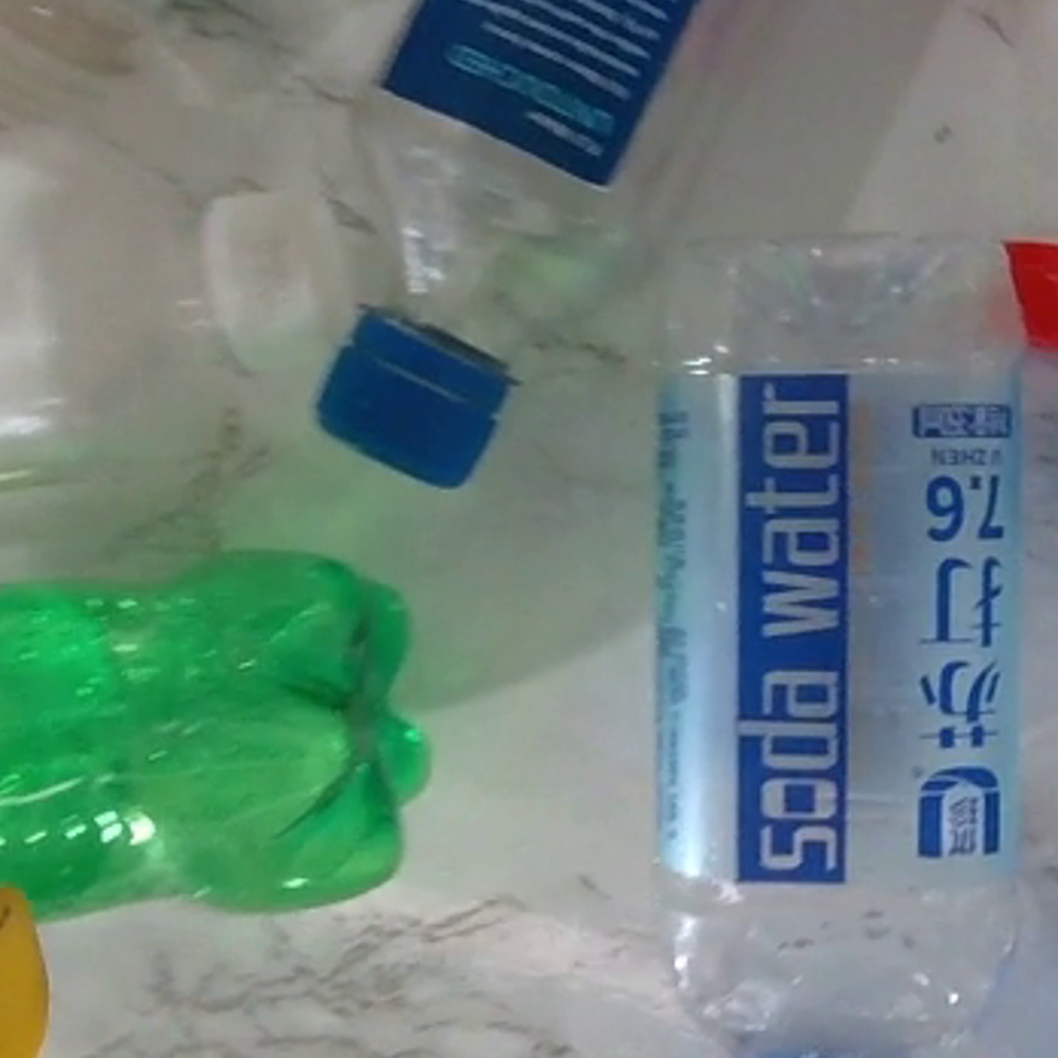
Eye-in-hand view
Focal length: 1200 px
[request] Moving the blue cap seen at column 411, row 396 toward the bottle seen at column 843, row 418: is that a move to the left or to the right in this view?
[reply] right
[request] is the blue cap seen at column 411, row 396 less than 0.01 m across
[reply] no
